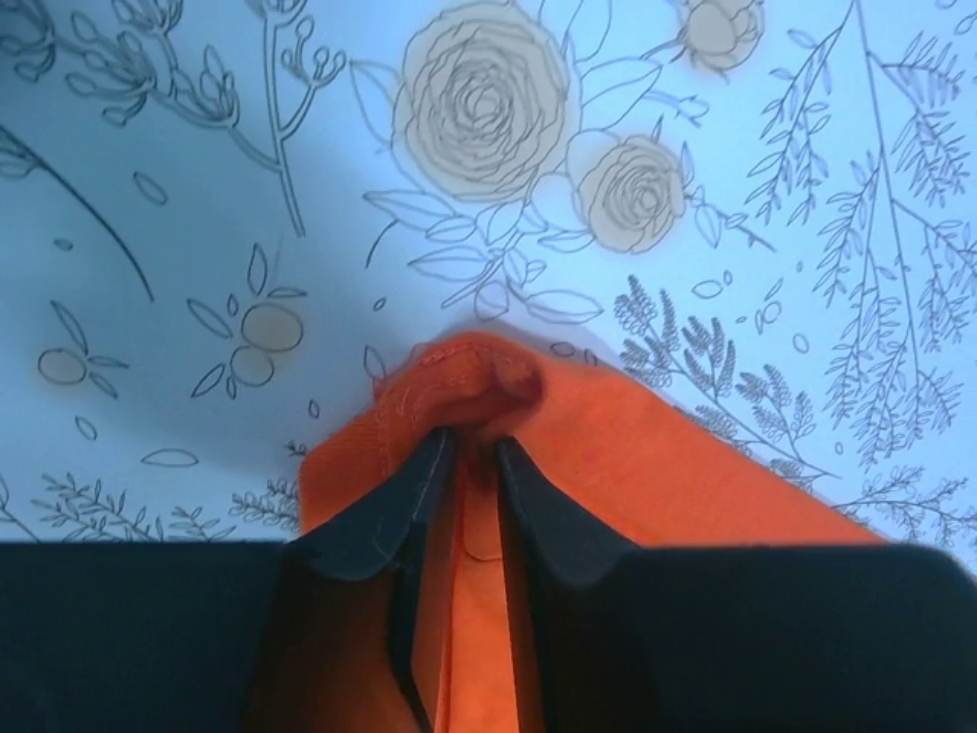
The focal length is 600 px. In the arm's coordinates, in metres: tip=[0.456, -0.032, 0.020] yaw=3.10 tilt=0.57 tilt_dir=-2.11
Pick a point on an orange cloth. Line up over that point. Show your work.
Orange cloth: at (619, 449)
Where the gripper would land: (470, 443)
Gap right in the picture ≈ 0.040 m
Gap up in the picture ≈ -0.007 m
Picture right, in the arm's axes = (cos(yaw), sin(yaw)) = (cos(3.10), sin(3.10)) = (-0.999, 0.042)
Picture up, in the arm's axes = (-sin(yaw), cos(yaw)) = (-0.042, -0.999)
Move = gap right * picture right + gap up * picture up = 0.040 * (-0.999, 0.042) + (-0.007) * (-0.042, -0.999) = (-0.040, 0.009) m
New position = tip + move = (0.456, -0.032) + (-0.040, 0.009) = (0.416, -0.023) m
Distance to move = sqrt((-0.040)^2 + 0.009^2) = 0.041 m
Lined up already (within 0.02 m)? 0.041 >= 0.02, so no
